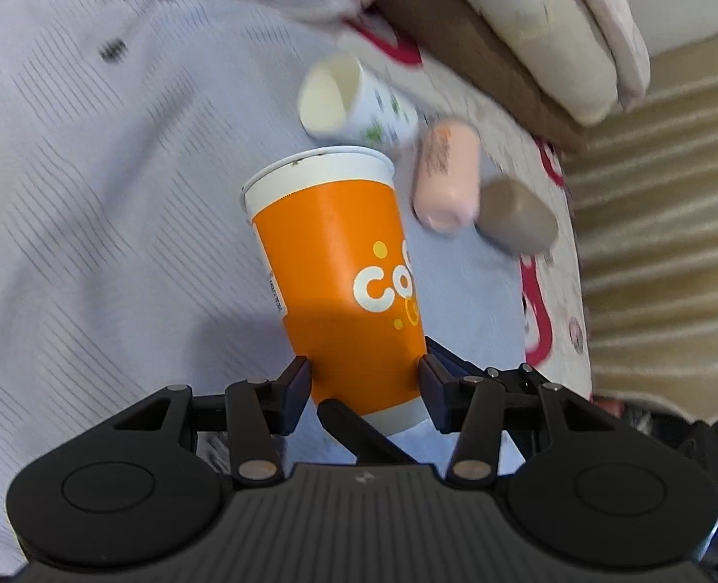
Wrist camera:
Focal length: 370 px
> Along the viewing direction, how far away is point (252, 193)? [m]
0.136
> hey which is further back, point (385, 276) or point (474, 81)
point (474, 81)
> Along the optical axis, what's the offset from point (179, 146) to point (435, 240)? [m]
0.156
> Depth to point (572, 193), please. [m]
1.080
> Camera distance of point (470, 111)? [m]
0.525
